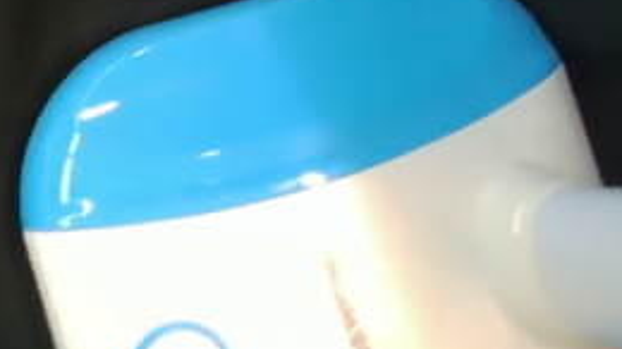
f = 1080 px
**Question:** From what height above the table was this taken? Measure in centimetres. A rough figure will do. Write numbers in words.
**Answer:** twenty-nine centimetres

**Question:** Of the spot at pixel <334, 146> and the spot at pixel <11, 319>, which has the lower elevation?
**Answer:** the spot at pixel <11, 319>

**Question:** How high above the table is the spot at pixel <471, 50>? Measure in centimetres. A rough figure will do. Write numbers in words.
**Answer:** two centimetres

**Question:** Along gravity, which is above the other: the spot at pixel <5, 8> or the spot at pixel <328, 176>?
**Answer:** the spot at pixel <328, 176>

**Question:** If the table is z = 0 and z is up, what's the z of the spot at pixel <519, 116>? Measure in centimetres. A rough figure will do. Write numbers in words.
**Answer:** two centimetres

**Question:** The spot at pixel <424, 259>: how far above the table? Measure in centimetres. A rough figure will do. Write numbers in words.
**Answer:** three centimetres

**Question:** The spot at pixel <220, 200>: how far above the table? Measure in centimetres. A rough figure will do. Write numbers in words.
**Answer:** two centimetres

